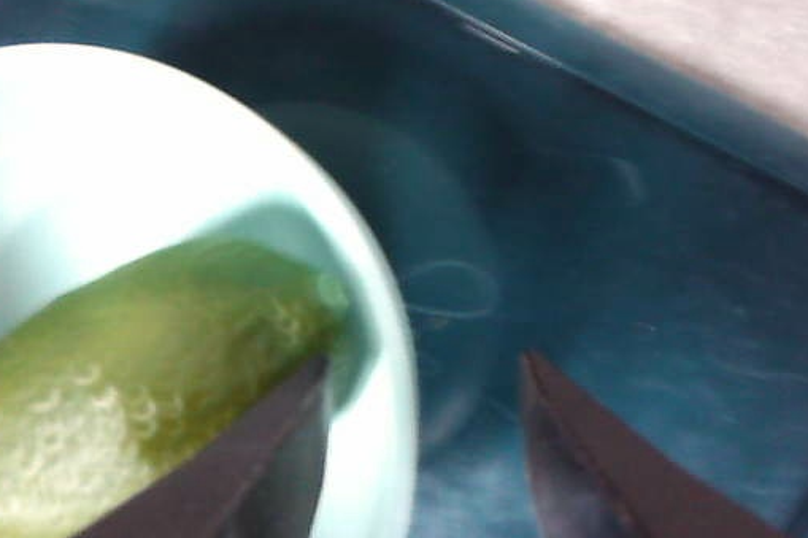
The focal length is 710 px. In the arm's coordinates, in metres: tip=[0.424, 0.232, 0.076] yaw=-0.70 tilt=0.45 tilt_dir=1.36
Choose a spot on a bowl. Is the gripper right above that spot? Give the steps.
Bowl: at (62, 161)
Where the gripper would land: (427, 377)
Gap right in the picture: about -0.075 m
Gap up in the picture: about 0.038 m
Picture right, in the arm's axes = (cos(yaw), sin(yaw)) = (cos(-0.70), sin(-0.70)) = (0.765, -0.644)
Picture up, in the arm's axes = (-sin(yaw), cos(yaw)) = (0.644, 0.765)
Move = gap right * picture right + gap up * picture up = -0.075 * (0.765, -0.644) + 0.038 * (0.644, 0.765) = (-0.033, 0.077) m
Target = tip + move = (0.424, 0.232) + (-0.033, 0.077) = (0.391, 0.309) m
Distance to move = sqrt((-0.033)^2 + 0.077^2) = 0.084 m
Lined up (within 0.02 m)? 0.084 >= 0.02, so no
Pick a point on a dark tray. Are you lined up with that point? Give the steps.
Dark tray: at (570, 200)
Where the gripper would land: (427, 377)
Gap right in the picture: about 0.024 m
Gap up in the picture: about 0.032 m
Picture right, in the arm's axes = (cos(yaw), sin(yaw)) = (cos(-0.70), sin(-0.70)) = (0.765, -0.644)
Picture up, in the arm's axes = (-sin(yaw), cos(yaw)) = (0.644, 0.765)
Move = gap right * picture right + gap up * picture up = 0.024 * (0.765, -0.644) + 0.032 * (0.644, 0.765) = (0.039, 0.009) m
Target = tip + move = (0.424, 0.232) + (0.039, 0.009) = (0.463, 0.241) m
Distance to move = sqrt(0.039^2 + 0.009^2) = 0.040 m
Lined up (within 0.02 m)? 0.040 >= 0.02, so no
